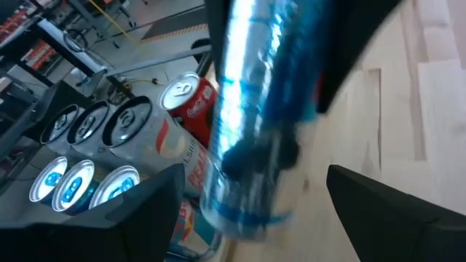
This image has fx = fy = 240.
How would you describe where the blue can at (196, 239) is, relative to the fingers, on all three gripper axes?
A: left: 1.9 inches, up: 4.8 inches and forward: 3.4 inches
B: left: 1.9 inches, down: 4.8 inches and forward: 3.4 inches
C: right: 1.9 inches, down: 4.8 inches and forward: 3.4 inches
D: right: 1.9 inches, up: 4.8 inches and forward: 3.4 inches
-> B
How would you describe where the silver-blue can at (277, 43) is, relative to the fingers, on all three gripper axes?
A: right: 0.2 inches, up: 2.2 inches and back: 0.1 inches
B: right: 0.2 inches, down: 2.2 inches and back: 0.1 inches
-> A
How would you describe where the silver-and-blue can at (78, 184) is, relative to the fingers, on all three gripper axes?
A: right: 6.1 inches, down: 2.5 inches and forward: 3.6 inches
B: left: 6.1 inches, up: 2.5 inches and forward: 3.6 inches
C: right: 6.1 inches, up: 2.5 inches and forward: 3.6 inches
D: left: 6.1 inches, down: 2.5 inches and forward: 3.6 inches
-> D
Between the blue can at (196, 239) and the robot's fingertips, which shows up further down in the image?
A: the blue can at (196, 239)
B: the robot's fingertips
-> A
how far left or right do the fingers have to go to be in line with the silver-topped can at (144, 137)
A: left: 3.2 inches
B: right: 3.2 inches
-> A
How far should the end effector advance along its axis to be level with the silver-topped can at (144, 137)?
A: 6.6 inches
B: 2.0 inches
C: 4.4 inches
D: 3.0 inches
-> D
